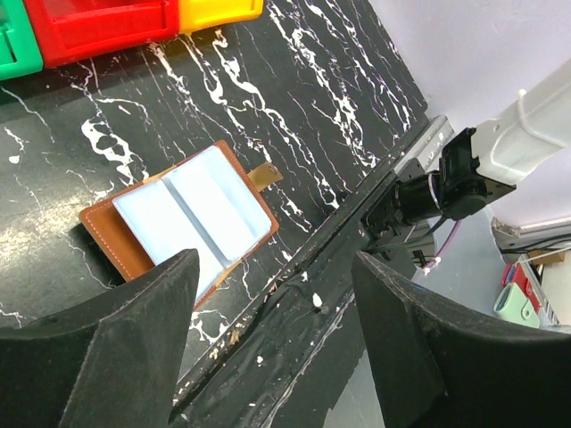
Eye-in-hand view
claw tip to the red bin at <74, 30> distance (cm):
22
